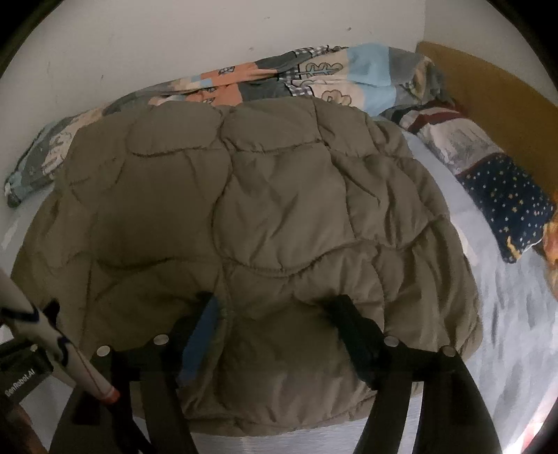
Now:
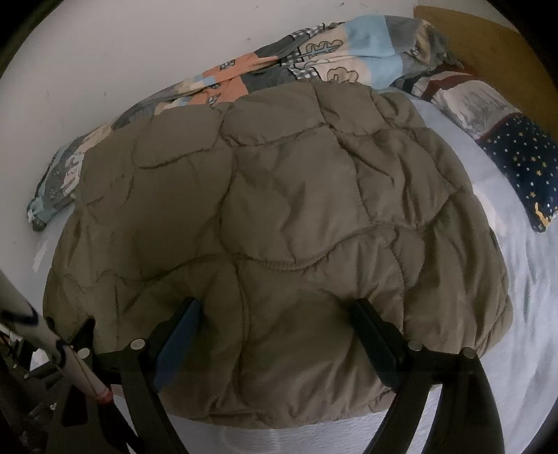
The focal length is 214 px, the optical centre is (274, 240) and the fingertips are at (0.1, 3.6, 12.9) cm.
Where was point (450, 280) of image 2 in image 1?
[428, 297]
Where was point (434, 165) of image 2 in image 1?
[417, 193]
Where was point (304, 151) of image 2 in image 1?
[300, 163]
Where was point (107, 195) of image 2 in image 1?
[93, 177]
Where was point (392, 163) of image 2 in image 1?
[379, 186]
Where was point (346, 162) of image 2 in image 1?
[338, 180]
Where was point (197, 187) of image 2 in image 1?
[192, 183]
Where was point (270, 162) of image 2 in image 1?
[266, 170]
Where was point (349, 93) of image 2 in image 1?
[346, 115]
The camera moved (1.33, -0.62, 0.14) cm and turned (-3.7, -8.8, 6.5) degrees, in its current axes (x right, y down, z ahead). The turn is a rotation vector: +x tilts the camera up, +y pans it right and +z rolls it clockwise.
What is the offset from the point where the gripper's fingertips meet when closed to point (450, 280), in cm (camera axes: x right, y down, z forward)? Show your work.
Match in image 1: (428, 297)
Lens distortion: too large to triangulate
Estimated depth ≈ 9.9 cm
Right of the camera ≈ 11.1 cm
Down from the camera ≈ 2.5 cm
Offset = (right, down, depth) - fingertips = (11.1, 2.5, 9.9) - (0.1, 3.6, 12.9) = (11.0, -1.1, -3.0) cm
Between the fingers? no
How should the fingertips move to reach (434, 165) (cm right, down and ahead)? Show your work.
Match in image 1: (417, 193)
Lens distortion: too large to triangulate
Estimated depth ≈ 14.1 cm
Right of the camera ≈ 14.1 cm
Down from the camera ≈ -6.6 cm
Offset = (right, down, depth) - fingertips = (14.1, -6.6, 14.1) - (0.1, 3.6, 12.9) = (14.0, -10.2, 1.2) cm
Between the fingers? no
